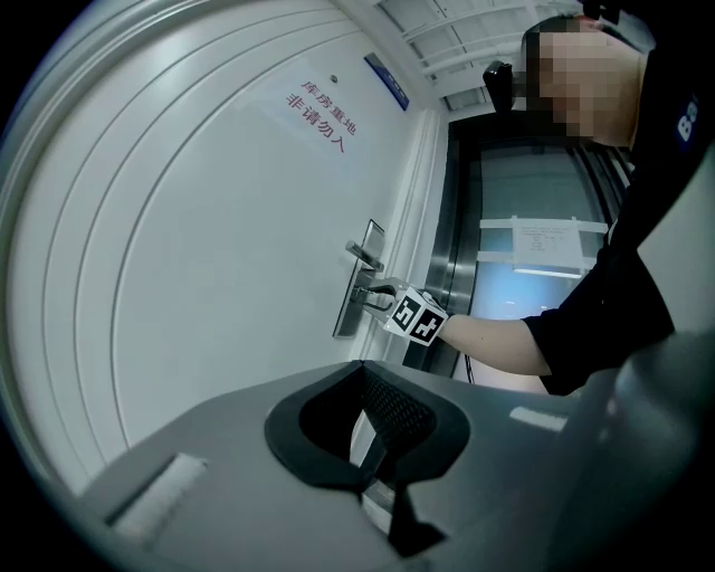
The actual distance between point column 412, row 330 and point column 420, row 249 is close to 44.5 centimeters.
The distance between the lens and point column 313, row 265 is 35.1 centimeters.
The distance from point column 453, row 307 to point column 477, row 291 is 13.0 centimeters.
